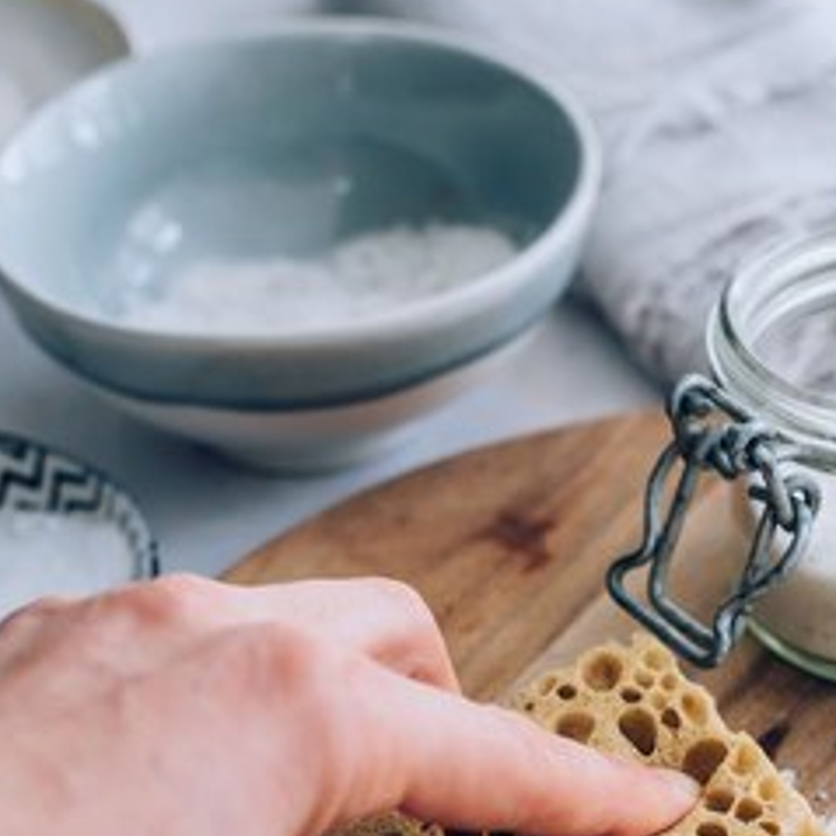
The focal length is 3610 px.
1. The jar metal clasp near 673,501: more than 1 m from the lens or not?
No.
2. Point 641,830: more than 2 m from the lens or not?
No.
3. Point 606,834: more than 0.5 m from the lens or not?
Yes.
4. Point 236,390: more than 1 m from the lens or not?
No.
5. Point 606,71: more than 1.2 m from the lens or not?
No.
